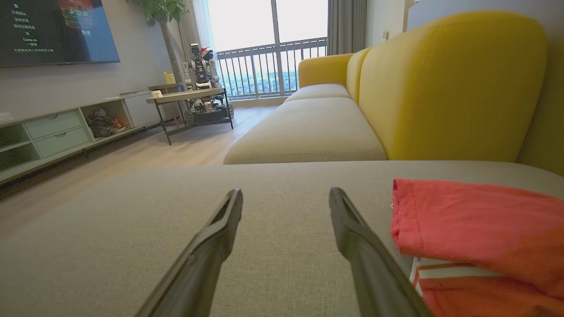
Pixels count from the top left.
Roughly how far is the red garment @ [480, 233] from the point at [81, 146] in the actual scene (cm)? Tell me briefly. roughly 256.8 centimeters
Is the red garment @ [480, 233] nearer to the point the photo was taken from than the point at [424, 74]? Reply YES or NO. YES.
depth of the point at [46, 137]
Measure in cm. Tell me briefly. About 161.5 centimeters.
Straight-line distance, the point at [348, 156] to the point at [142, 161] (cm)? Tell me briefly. Just about 180.2 centimeters.
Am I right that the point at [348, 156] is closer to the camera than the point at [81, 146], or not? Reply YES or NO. YES.
